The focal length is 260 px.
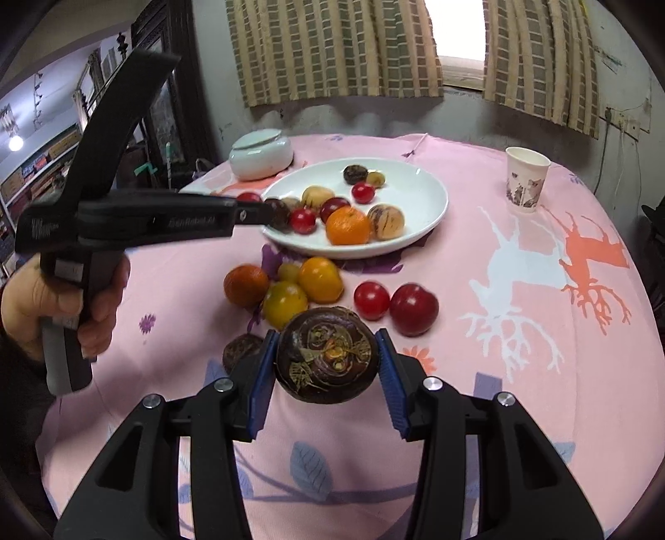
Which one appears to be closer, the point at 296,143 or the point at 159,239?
the point at 159,239

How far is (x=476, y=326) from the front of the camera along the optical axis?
0.19 meters

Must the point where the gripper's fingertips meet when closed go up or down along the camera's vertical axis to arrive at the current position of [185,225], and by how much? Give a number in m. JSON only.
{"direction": "up", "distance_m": 0.058}

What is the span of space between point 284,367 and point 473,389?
14.5cm

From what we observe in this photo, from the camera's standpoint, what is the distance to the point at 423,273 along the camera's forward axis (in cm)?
24.4

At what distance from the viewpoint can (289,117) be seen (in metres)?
1.09

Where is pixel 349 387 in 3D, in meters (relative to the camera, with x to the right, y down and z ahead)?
(0.008, 0.048, 0.097)

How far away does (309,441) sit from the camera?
5.80 inches

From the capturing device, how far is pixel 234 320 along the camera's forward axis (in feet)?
0.78

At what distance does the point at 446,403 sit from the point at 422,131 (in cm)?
107.0

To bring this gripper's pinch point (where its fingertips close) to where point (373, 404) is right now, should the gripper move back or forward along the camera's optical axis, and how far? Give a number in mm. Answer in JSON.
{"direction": "forward", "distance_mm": 33}

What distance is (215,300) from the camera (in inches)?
10.24

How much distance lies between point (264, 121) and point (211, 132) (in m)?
0.43

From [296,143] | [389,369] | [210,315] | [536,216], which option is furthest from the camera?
[296,143]

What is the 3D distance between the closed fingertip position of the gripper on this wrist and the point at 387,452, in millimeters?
91

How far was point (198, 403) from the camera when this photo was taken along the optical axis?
62 mm

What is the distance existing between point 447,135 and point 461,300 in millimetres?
912

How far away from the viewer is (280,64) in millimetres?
828

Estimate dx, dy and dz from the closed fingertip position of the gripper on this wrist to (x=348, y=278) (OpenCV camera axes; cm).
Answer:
(1.8, -2.9, 12.6)

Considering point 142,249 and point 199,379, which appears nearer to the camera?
point 199,379

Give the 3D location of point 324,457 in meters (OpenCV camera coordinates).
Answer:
(-0.003, 0.124, 0.138)

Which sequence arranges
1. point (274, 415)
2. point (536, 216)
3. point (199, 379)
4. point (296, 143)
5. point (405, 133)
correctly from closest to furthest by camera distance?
point (274, 415)
point (199, 379)
point (536, 216)
point (296, 143)
point (405, 133)

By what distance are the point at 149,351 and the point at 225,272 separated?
13.2 centimetres

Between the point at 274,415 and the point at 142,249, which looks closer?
the point at 274,415

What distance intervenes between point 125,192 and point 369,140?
587mm

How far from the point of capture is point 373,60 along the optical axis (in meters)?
0.62

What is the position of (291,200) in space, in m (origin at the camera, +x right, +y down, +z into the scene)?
(-0.049, -0.092, 0.322)
